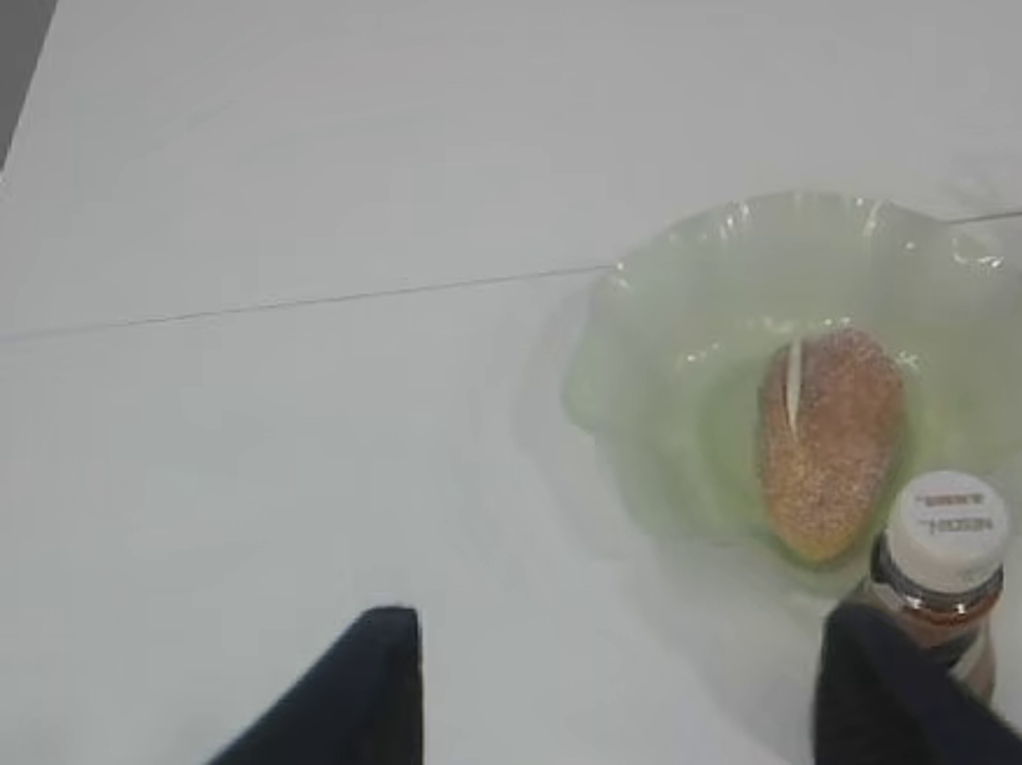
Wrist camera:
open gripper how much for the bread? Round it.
Close to 0.05 m.
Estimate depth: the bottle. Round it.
That's 0.31 m.
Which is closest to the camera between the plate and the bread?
That would be the bread.
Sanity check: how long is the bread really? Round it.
close to 0.10 m
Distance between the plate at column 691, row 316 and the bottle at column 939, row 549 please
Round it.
The distance is about 0.27 m.
